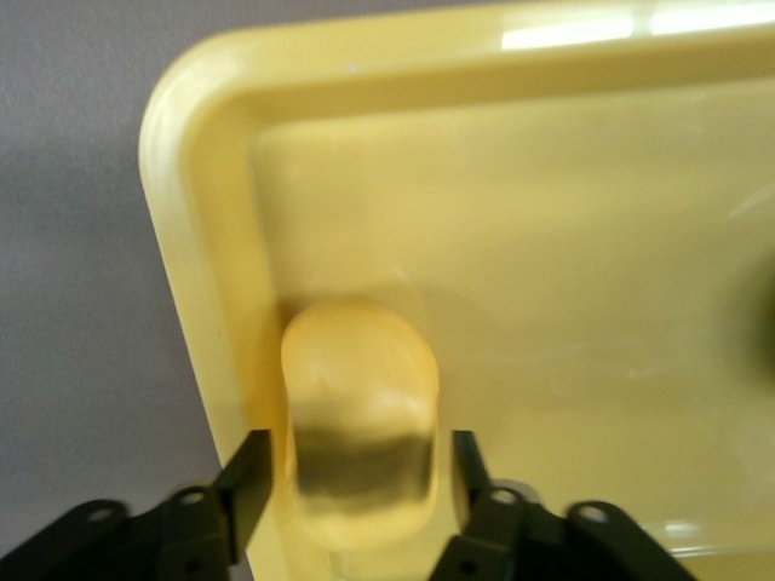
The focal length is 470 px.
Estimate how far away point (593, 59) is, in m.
0.138
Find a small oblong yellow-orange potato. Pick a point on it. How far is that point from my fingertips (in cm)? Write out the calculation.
Where the fingertips would meet: pixel (361, 473), depth ≈ 16.4 cm
Small oblong yellow-orange potato: pixel (360, 400), depth ≈ 14.5 cm
Ahead = object depth − fingertip depth = 14.5 − 16.4 = -1.9 cm
Right of the fingertips ≈ 0.1 cm
Down from the fingertips ≈ -3.0 cm
Straight-line distance = √(ahead² + right² + down²) = √((-1.9)² + 0.1² + (-3.0)²) = 3.6 cm
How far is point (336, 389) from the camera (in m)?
0.144
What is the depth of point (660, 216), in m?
0.172
